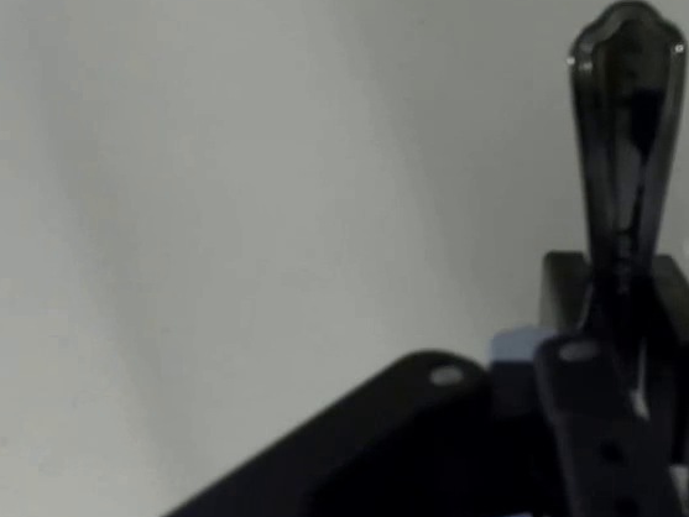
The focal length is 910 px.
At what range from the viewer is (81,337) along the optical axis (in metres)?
0.252

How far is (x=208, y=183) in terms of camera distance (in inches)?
10.50

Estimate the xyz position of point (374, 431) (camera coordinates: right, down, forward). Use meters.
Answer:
(0.004, 0.020, 0.109)

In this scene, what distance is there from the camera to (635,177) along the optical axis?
0.496 feet

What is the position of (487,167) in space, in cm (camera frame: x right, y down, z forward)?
(4.4, -2.8, 27.3)

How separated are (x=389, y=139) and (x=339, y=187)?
0.022 metres

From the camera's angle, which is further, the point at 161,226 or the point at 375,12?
the point at 375,12

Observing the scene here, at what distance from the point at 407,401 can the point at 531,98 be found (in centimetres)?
18.7

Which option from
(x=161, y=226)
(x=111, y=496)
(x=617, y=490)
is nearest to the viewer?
(x=617, y=490)

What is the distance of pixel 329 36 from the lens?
28.3 centimetres

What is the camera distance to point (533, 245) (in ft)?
0.875

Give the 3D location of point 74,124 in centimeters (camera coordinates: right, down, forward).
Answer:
(-7.7, -3.9, 27.0)

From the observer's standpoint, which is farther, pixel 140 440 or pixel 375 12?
pixel 375 12

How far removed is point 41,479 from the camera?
0.793 ft

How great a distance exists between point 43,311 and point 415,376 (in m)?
0.161

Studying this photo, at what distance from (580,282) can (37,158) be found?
17.4cm

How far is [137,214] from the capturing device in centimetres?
26.3

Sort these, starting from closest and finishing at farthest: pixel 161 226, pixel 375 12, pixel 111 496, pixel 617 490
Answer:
pixel 617 490
pixel 111 496
pixel 161 226
pixel 375 12

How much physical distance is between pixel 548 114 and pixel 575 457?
0.199 metres

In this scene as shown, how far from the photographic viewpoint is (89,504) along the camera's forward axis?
0.241 meters

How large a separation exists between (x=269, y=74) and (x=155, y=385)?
0.097 meters

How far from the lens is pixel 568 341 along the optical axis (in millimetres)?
128

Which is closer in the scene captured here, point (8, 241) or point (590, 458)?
point (590, 458)
